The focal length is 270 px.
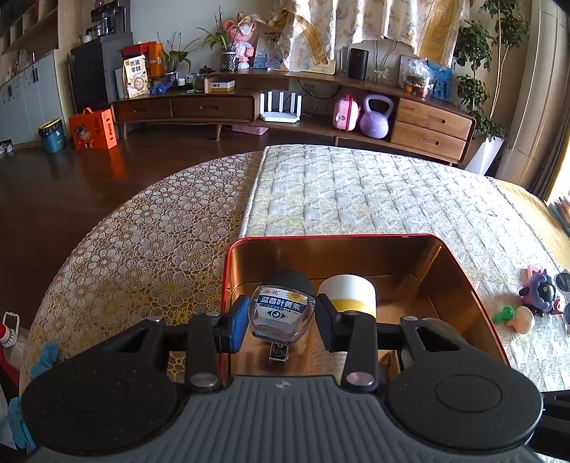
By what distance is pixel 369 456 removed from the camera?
33 mm

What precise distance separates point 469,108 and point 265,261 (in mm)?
1842

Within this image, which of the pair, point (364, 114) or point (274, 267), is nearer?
point (274, 267)

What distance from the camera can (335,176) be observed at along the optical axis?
1.269ft

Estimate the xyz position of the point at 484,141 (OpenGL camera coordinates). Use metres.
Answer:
(1.253, 0.593, -1.220)

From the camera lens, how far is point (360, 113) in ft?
4.706

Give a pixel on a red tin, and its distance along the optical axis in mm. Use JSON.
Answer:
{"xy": [460, 285], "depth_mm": 177}

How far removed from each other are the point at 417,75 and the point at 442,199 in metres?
1.330

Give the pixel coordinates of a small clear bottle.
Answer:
[281,312]

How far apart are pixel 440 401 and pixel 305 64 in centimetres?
178.5

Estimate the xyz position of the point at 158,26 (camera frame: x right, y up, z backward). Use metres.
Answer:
(-0.945, 1.614, -1.399)

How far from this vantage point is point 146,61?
4.993ft

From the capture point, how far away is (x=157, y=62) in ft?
5.022

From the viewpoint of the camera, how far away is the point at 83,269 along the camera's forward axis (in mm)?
239

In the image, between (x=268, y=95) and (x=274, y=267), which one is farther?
(x=268, y=95)

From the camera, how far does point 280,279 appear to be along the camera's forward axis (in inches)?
6.66

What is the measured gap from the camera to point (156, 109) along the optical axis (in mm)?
1543

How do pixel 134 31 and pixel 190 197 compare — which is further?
pixel 134 31

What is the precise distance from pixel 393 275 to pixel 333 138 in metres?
1.593
